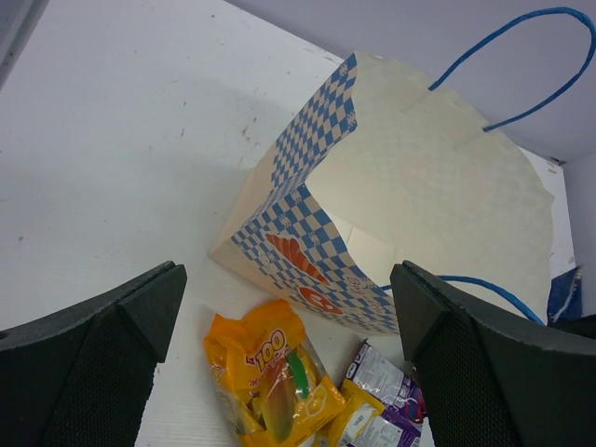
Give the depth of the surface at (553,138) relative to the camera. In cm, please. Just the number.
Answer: 86.0
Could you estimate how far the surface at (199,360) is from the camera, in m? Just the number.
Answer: 0.447
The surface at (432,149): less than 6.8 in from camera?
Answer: No
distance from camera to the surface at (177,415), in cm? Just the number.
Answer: 42.1
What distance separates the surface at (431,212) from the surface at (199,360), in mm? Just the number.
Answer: 353
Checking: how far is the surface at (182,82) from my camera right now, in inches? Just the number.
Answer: 21.1
